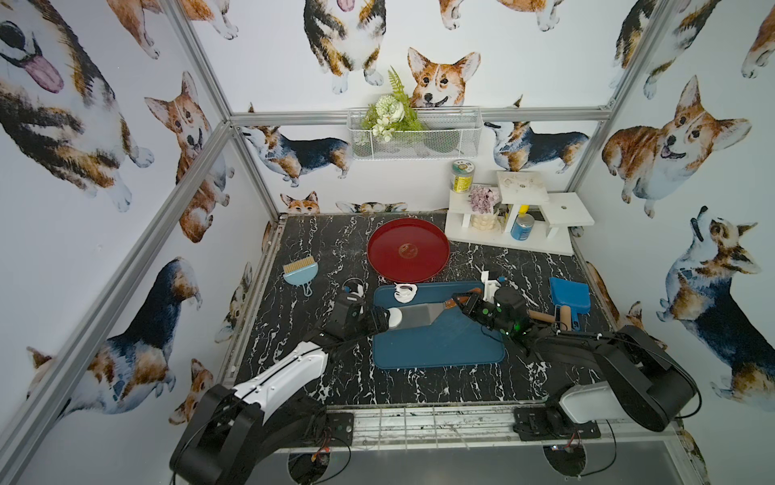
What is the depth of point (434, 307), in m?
0.906
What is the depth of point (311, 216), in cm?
124.8
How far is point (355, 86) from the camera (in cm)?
89.1
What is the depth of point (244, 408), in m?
0.441
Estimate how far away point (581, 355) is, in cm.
54.0
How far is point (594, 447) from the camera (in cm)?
72.8
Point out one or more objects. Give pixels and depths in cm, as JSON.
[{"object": "white dough piece", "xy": [404, 293], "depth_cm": 98.6}, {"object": "artificial green white plant", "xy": [390, 113], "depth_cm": 80.7}, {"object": "blue dustpan", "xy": [563, 292], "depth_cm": 100.3}, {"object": "yellow green can", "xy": [462, 171], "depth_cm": 103.1}, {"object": "round red tray", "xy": [408, 249], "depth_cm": 111.9}, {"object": "blue bottle yellow cap", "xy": [522, 226], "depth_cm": 107.8}]
